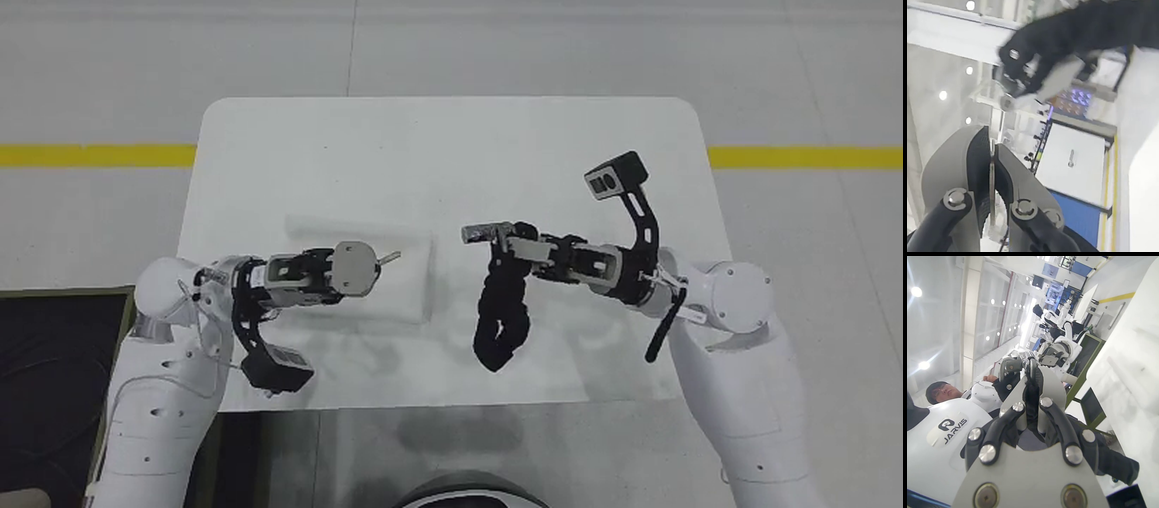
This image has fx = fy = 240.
does the key at x=992, y=179 sit closer to the lens than pixel x=1128, y=88 does
=> Yes
Estimate depth: pixel x=1089, y=105. Report lengths in m. Leave out the unit.
=> 4.67
Of pixel x=1122, y=210 and pixel x=1127, y=83, which sits deeper in the scene?
=> pixel x=1127, y=83
Work out how far pixel x=1140, y=115 is from the camera's viewpoint. Report lengths in m. Leave out the unit.
=> 3.20
i need the depth for pixel x=1047, y=146
Report lengths in m. Leave out the unit.
=> 3.58
how far apart the key at x=992, y=179 and pixel x=1047, y=146
Report lengths in m. Leave out the unit.
=> 3.48
